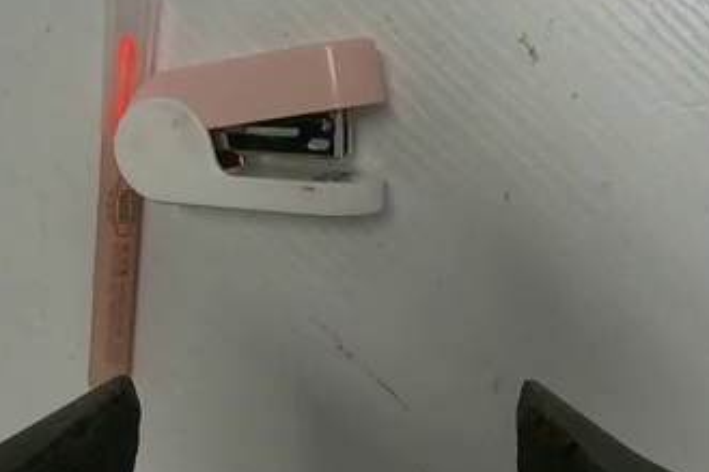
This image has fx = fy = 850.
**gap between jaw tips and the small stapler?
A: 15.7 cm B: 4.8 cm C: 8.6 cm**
C

